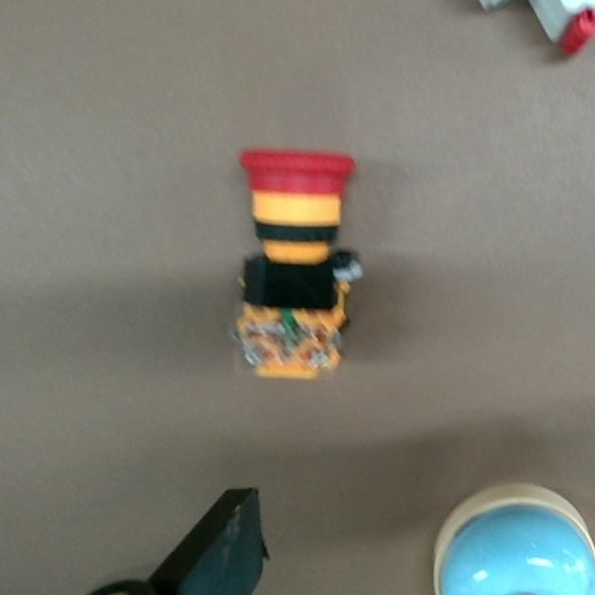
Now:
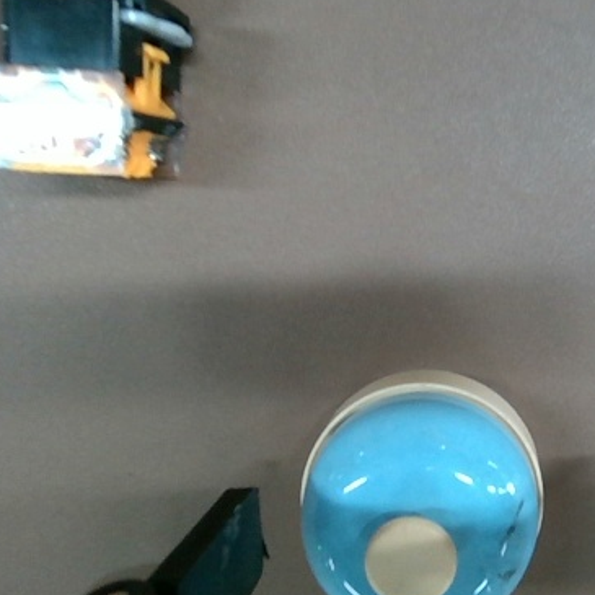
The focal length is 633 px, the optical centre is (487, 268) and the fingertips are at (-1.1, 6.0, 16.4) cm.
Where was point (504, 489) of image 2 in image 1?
[576, 569]
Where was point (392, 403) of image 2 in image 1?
[499, 515]
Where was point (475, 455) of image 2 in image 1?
[558, 550]
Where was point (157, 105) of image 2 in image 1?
[342, 317]
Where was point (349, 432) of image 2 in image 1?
[474, 537]
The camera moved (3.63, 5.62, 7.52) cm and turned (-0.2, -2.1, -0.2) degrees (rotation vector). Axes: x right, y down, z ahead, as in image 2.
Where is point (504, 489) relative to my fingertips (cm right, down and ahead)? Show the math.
Same point in image 1: (576, 569)
Lens distortion: small
With the camera's turn undone = (576, 569) rotated by (0.2, 2.1, 0.2) degrees = (599, 568)
Disparity in x = 599 − 504 = 95 px
Pixels from centre = 599 − 487 = 112 px
Depth = (focal length × move right − pixels from centre × move ahead) ÷ disparity = (633 × 3.63 − 112 × 7.52) ÷ 95 = (2297.79 − 842.24) ÷ 95 = 1455.55 ÷ 95 = 15.3 cm
Right of the camera = (x − centre x) × depth ÷ focal length = (504 − 487) × 15.3 ÷ 633 = 0.4 cm
Down from the camera = (y − centre y) × depth ÷ focal length = (489 − 268) × 15.3 ÷ 633 = 5.3 cm
Offset = (right, down, depth) − fingertips = (0.4, 5.3, 15.3) − (-1.1, 6.0, 16.4) = (1.5, -0.7, -1.1) cm
Between the fingers? yes
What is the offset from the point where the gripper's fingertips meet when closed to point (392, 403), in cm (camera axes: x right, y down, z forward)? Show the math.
Same point in image 1: (499, 515)
Lens distortion: small
With the camera's turn undone = (499, 515) rotated by (0.2, 2.1, 0.2) degrees = (521, 513)
Disparity in x = 521 − 392 = 129 px
Pixels from centre = 521 − 487 = 34 px
Depth = (focal length × move right − pixels from centre × move ahead) ÷ disparity = (633 × 3.63 − 34 × 7.52) ÷ 129 = (2297.79 − 255.68) ÷ 129 = 2042.11 ÷ 129 = 15.8 cm
Right of the camera = (x − centre x) × depth ÷ focal length = (392 − 487) × 15.8 ÷ 633 = -2.4 cm
Down from the camera = (y − centre y) × depth ÷ focal length = (403 − 268) × 15.8 ÷ 633 = 3.4 cm
Offset = (right, down, depth) − fingertips = (-2.4, 3.4, 15.8) − (-1.1, 6.0, 16.4) = (-1.3, -2.6, -0.6) cm
Between the fingers? no
